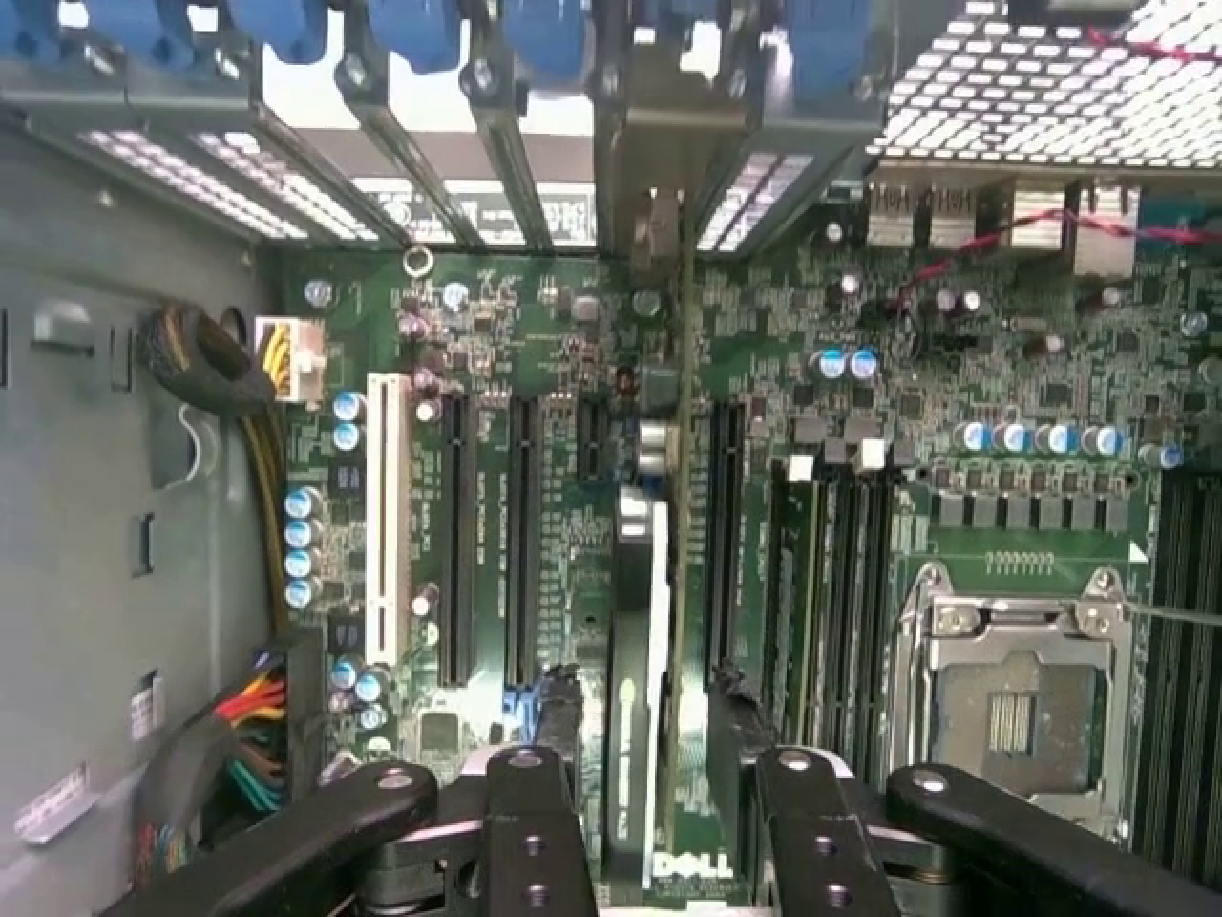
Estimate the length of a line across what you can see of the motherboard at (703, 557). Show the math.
Real size ≈ 30.7 cm
Opposite edges: (289, 564), (1152, 550)
Apparent size = sqrt((1152 - 289)^2 + (564 - 550)^2) = 863 px
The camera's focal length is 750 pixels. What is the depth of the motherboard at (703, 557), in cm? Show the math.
Distance = focal length * real size / apparent size = 750 * 30.7 / 863 = 26.7 cm
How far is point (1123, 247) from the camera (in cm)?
22.9
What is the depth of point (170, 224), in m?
0.205
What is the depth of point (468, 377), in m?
0.263
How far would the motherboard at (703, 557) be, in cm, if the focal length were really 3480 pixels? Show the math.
Distance = focal length * real size / apparent size = 3480 * 30.7 / 863 = 123.8 cm
